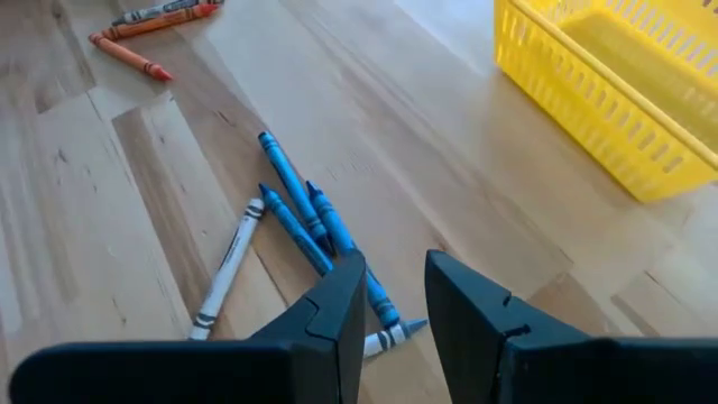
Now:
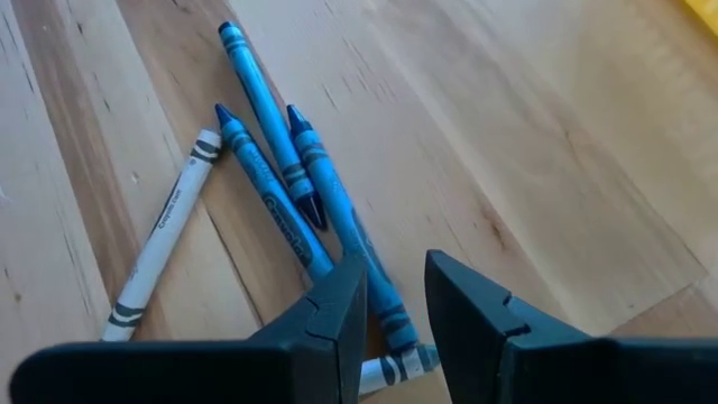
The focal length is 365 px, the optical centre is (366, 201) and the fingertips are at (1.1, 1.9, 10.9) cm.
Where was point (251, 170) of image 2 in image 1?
[285, 221]
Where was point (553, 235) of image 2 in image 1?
[480, 248]
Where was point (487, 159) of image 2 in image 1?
[435, 206]
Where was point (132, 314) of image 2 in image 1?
[209, 320]
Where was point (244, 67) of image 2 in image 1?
[276, 159]
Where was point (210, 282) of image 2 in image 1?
[260, 297]
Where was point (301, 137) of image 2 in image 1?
[316, 200]
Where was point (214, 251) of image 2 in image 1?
[262, 278]
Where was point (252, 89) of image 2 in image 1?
[283, 171]
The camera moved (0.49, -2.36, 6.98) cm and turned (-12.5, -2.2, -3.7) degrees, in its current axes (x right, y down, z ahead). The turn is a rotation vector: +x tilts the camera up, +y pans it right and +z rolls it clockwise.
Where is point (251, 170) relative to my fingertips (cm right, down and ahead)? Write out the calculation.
Match in image 1: (285, 221)
Lens distortion: small
With the camera's turn undone = (285, 221) rotated by (12.5, 2.2, 3.7) degrees = (300, 136)
Shift in x = 300 - 251 = 49 px
Pixels from centre = 300 - 366 = -66 px
Depth = (focal length · move right - pixels from centre · move ahead) / shift = (365 · 0.49 - (-66) · 6.98) / 49 = (178.85 - (-460.68)) / 49 = 639.53 / 49 = 13.1 cm
Right of the camera = (x - centre x) · depth / focal length = (251 - 366) · 13.1 / 365 = -4.1 cm
Down from the camera = (y - centre y) · depth / focal length = (170 - 201) · 13.1 / 365 = -1.1 cm
From the fingertips = (right, down, depth) - fingertips = (-4.1, -1.1, 13.1) - (1.1, 1.9, 10.9) = (-5.2, -3.0, 2.2) cm
If I closed now, would that point be between the fingertips? no
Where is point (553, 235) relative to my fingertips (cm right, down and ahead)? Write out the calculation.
Match in image 1: (480, 248)
Lens distortion: small
With the camera's turn undone = (480, 248) rotated by (12.5, 2.2, 3.7) degrees = (494, 176)
Shift in x = 494 - 553 = -59 px
Pixels from centre = 494 - 366 = 128 px
Depth = (focal length · move right - pixels from centre · move ahead) / shift = (365 · 0.49 - 128 · 6.98) / (-59) = (178.85 - 893.44) / (-59) = -714.59 / (-59) = 12.1 cm
Right of the camera = (x - centre x) · depth / focal length = (553 - 366) · 12.1 / 365 = 6.2 cm
Down from the camera = (y - centre y) · depth / focal length = (235 - 201) · 12.1 / 365 = 1.1 cm
From the fingertips = (right, down, depth) - fingertips = (6.2, 1.1, 12.1) - (1.1, 1.9, 10.9) = (5.1, -0.8, 1.2) cm
If I closed now, would that point be between the fingertips? no
